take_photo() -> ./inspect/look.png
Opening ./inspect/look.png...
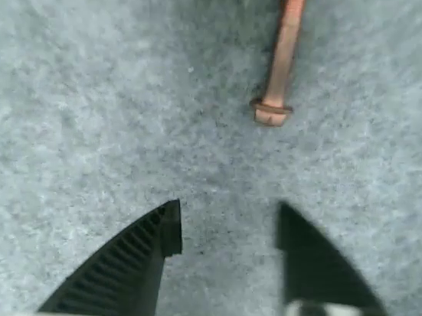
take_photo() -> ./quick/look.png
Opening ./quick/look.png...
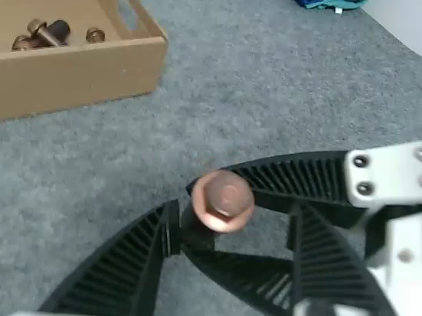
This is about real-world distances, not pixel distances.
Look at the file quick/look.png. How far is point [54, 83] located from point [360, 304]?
Around 283 mm, point to point.

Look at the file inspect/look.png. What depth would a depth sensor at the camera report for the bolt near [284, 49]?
Depth: 156 mm.

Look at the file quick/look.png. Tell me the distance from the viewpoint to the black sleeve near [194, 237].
132 mm from the camera.

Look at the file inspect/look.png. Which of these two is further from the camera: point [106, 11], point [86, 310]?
Point [106, 11], by depth.

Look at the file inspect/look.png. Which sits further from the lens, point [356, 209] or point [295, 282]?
Probably point [356, 209].

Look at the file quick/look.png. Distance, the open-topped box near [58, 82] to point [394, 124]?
Straight line: 412 mm.

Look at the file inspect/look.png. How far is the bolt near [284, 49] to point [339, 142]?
60 mm

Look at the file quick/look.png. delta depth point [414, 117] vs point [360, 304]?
Point [414, 117] is 411 mm farther back.

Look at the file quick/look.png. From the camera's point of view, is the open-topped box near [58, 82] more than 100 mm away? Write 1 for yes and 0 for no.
1

